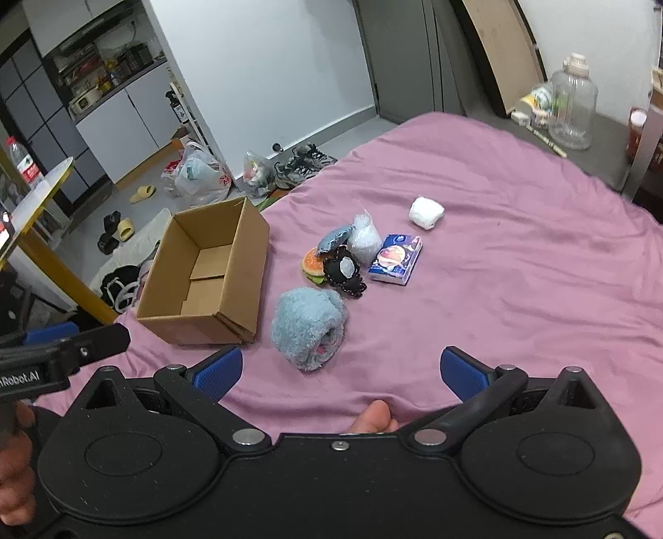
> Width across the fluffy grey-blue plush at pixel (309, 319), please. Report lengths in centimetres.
8.1 centimetres
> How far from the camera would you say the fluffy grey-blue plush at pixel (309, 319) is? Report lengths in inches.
12.3 inches
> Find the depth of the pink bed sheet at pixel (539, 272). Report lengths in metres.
0.334 metres
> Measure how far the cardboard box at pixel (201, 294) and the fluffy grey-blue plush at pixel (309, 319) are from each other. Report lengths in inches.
9.3 inches
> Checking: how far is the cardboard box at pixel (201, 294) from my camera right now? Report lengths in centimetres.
45.4 centimetres
